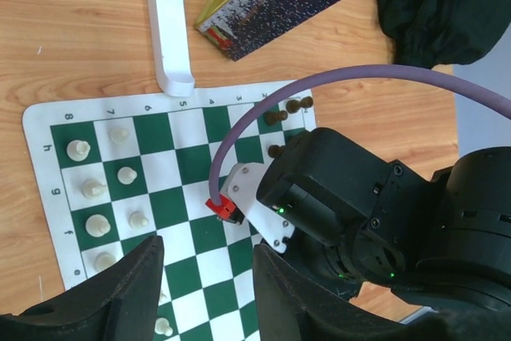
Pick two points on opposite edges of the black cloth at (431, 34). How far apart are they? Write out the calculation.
Physical size ≈ 15.8 cm
Opposite edges: (385, 34), (502, 34)
Size in pixels = 502 − 385 = 117 px
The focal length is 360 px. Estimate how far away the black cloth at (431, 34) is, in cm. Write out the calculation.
Depth = focal length × physical size / size in pixels = 360 × 15.8 / 117 = 48.6 cm
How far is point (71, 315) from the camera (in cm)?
6.8
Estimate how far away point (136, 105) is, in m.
0.340
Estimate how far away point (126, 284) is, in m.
0.093
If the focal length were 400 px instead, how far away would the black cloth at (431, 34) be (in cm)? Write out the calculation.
Depth = focal length × physical size / size in pixels = 400 × 15.8 / 117 = 54.0 cm
